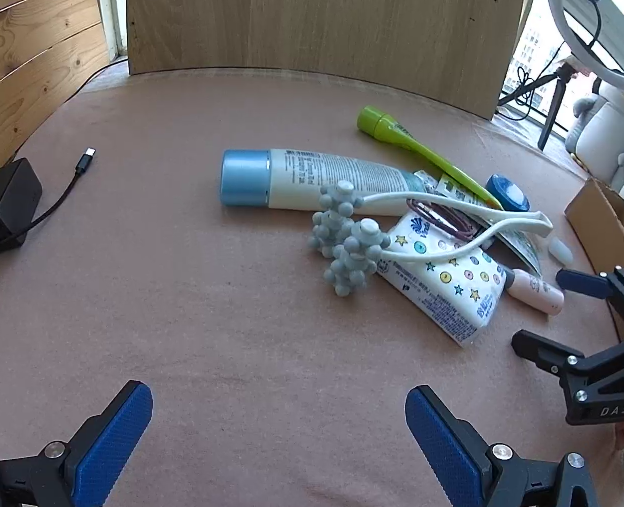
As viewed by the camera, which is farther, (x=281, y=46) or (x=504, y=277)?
(x=281, y=46)

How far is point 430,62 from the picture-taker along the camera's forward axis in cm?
35.1

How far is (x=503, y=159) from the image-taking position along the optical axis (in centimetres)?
32.2

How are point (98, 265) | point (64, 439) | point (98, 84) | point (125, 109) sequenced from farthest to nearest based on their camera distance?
point (98, 84), point (125, 109), point (98, 265), point (64, 439)

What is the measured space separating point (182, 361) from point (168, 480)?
0.057 m

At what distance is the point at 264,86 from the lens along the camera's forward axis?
317mm

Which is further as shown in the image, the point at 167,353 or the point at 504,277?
the point at 504,277

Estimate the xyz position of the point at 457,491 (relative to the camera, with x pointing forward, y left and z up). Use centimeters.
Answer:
(5.9, -4.3, -6.3)

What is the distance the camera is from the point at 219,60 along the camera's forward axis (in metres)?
0.343

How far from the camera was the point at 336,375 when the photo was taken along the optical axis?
0.136 m

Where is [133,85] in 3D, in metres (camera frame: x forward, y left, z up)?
(0.306, 0.220, 0.228)

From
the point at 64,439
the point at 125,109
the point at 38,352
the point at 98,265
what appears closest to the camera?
the point at 64,439

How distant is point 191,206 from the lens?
18.6 centimetres

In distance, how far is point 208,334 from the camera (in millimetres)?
138

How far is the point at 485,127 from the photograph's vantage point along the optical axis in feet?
1.237

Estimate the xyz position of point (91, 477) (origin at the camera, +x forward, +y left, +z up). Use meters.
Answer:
(0.048, 0.056, -0.056)

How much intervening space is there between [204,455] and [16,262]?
0.599ft

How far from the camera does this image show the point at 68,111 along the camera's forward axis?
265 millimetres

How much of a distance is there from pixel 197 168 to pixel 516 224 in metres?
0.242

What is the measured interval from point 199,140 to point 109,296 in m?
0.151

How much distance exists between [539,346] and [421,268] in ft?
0.318

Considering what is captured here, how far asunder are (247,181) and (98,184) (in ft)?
0.410
